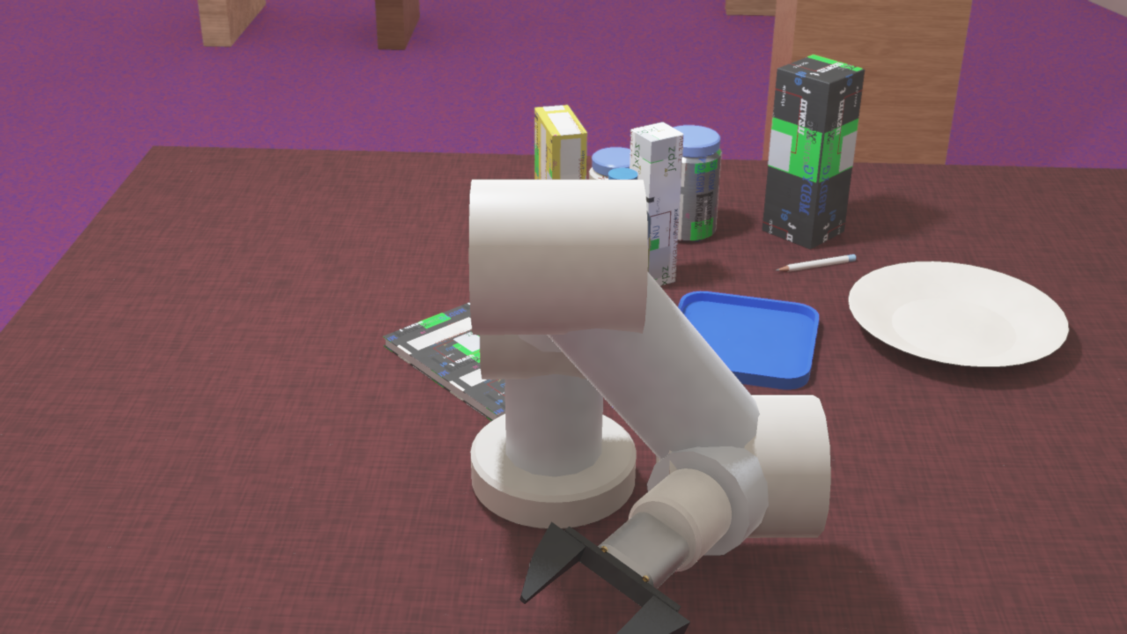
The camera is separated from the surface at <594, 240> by 0.86 m.
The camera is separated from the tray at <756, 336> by 1.36 m.
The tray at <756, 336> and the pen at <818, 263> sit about 0.19 m from each other.
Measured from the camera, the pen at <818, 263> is 1.50 m away.
